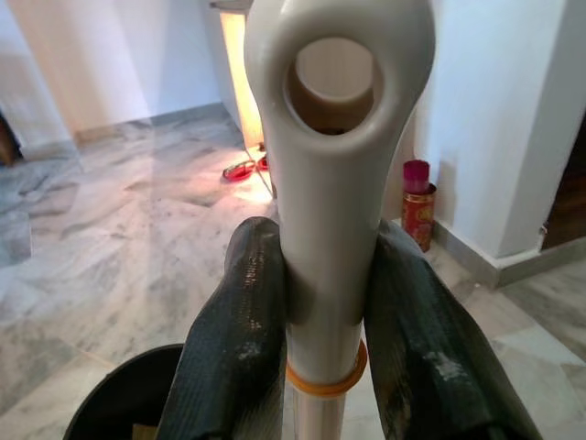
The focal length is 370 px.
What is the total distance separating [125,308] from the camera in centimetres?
116.4

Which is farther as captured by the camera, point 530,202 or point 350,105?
point 530,202

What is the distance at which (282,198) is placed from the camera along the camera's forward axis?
0.237ft

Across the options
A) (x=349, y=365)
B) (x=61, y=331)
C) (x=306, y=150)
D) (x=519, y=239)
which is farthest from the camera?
(x=61, y=331)

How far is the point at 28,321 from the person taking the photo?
3.832ft

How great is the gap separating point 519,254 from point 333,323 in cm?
104.4

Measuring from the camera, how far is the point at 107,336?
3.520 feet

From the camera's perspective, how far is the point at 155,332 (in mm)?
1063

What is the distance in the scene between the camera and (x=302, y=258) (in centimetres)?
7.6

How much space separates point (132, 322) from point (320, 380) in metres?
1.150

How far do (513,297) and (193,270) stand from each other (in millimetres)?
968

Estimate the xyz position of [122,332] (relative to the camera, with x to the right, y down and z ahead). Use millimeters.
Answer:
(-500, 330, 1079)

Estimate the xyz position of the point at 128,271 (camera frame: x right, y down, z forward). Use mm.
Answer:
(-586, 189, 1316)

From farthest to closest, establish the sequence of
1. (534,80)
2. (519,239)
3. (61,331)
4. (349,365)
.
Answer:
1. (61,331)
2. (519,239)
3. (534,80)
4. (349,365)

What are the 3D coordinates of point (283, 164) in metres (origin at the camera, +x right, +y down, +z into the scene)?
(-0.002, -0.009, 0.066)

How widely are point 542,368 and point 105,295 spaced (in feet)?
4.085

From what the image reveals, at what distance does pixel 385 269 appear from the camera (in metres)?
0.077

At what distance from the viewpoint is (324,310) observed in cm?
8.4

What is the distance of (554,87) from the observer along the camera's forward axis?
2.458 ft

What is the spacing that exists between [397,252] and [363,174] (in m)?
0.024

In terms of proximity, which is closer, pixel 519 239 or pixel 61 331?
pixel 519 239

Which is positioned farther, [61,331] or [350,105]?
[61,331]
